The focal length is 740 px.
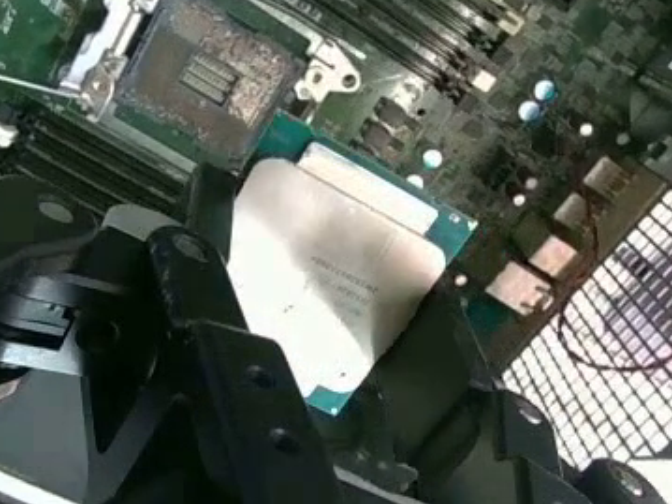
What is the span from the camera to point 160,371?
0.301ft

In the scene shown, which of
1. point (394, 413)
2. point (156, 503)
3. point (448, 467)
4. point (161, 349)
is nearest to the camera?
point (156, 503)

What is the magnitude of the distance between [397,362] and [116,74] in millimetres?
194

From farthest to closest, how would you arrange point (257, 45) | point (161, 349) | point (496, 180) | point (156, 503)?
point (496, 180) → point (257, 45) → point (161, 349) → point (156, 503)

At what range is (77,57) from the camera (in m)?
0.277

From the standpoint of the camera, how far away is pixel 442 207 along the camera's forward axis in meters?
0.142

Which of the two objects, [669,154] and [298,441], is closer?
[298,441]

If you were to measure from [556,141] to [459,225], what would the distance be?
0.189 metres

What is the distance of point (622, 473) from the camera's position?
11.3 centimetres

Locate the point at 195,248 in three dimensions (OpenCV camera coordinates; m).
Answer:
(-0.022, -0.001, 0.113)

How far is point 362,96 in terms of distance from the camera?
11.93 inches

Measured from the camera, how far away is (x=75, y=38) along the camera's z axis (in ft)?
0.931

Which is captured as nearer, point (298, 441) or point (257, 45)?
point (298, 441)

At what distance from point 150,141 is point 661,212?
19.9 cm

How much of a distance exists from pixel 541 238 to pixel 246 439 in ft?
0.831

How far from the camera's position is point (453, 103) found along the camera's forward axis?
30.7 cm

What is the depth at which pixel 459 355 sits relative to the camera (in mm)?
133

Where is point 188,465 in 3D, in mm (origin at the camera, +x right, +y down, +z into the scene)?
(-16, 23, 79)

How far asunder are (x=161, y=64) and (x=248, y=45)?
3.4cm

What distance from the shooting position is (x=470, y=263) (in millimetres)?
335

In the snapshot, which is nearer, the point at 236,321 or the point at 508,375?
the point at 236,321

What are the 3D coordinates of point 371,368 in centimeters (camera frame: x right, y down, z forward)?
(0.7, 2.4, 15.4)

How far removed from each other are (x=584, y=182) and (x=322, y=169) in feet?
0.664
